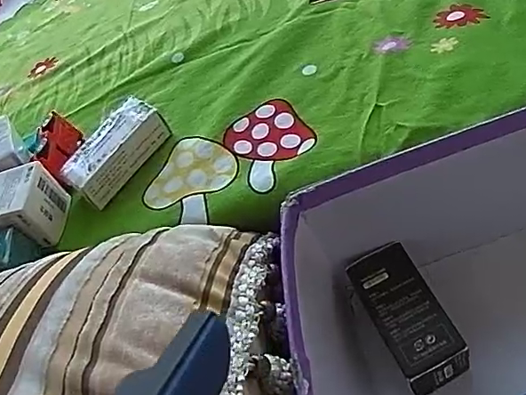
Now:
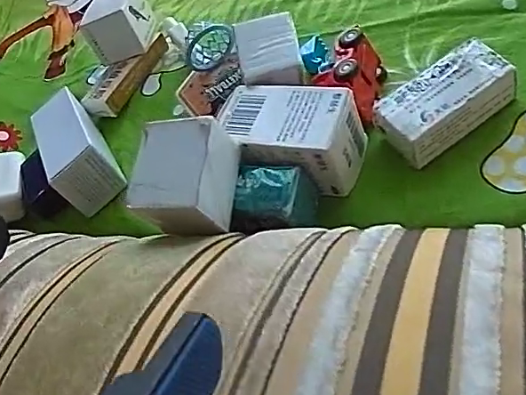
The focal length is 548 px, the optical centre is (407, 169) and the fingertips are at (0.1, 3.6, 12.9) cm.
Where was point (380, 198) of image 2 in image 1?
[77, 238]
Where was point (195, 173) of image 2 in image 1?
out of view
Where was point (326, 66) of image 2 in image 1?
[37, 149]
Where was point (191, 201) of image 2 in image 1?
out of view
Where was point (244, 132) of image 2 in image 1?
out of view
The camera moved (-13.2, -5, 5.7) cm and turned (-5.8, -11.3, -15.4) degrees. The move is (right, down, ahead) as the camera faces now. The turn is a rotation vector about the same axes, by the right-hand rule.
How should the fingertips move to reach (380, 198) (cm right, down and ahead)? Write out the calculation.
Same point in image 1: (77, 238)
Lens distortion: too large to triangulate
Depth by eye: about 27.6 cm
Right of the camera = (x - centre x) * depth / focal length = (380 - 407) * 27.6 / 548 = -1.4 cm
Down from the camera = (y - centre y) * depth / focal length = (198 - 169) * 27.6 / 548 = 1.5 cm
From the fingertips = (right, down, depth) - fingertips = (-1.4, 1.5, 27.6) - (0.1, 3.6, 12.9) = (-1.5, -2.1, 14.7) cm
Is that point where the fingertips would close? no
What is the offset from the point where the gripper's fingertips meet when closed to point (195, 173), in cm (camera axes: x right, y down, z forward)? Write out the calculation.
Same point in image 1: out of view, so can't triangulate
Depth by eye: about 22.2 cm
Right of the camera: about -9.1 cm
Down from the camera: about 0.2 cm
From the fingertips = (right, down, depth) - fingertips = (-9.1, 0.2, 22.2) - (0.1, 3.6, 12.9) = (-9.2, -3.4, 9.3) cm
Is that point where the fingertips would close? no
